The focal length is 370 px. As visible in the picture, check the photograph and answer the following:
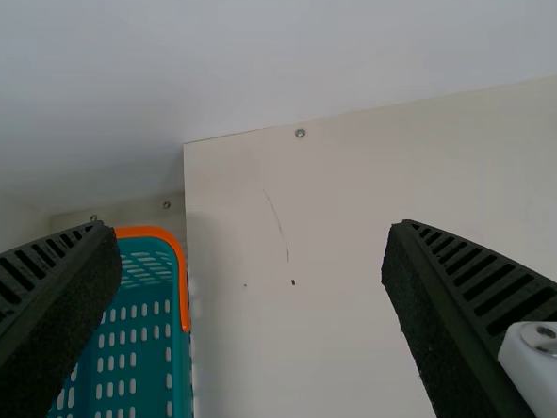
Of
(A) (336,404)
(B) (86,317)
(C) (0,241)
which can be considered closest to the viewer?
(B) (86,317)

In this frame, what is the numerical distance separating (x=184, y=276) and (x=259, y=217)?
130 mm

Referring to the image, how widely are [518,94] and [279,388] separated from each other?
0.50m

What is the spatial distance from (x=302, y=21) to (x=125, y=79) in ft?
0.69

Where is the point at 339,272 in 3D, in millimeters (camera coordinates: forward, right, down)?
(442, 73, 76)

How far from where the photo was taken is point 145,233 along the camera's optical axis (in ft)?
1.47

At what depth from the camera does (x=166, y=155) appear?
56.4cm

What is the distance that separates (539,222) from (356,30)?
31.2cm

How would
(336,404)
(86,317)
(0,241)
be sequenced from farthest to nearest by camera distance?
(0,241) → (336,404) → (86,317)

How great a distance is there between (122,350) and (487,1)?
675mm

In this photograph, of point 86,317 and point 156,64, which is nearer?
point 86,317

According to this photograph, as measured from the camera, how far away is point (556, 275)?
41.2cm

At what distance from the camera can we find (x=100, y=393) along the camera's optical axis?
54.7cm

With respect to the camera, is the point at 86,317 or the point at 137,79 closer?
the point at 86,317

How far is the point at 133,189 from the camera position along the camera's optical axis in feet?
2.10

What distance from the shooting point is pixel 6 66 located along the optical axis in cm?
38.0

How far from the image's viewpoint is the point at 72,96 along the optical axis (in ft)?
1.41

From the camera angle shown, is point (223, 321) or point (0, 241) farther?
point (0, 241)

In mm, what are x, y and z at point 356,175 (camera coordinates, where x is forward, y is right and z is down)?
(488, 104, -45)

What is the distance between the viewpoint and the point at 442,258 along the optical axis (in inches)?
3.72

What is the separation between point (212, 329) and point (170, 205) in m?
0.28

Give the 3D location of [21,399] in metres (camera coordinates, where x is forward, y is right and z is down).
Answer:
(0.071, -0.049, 0.037)

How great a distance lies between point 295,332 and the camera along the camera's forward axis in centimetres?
42.3
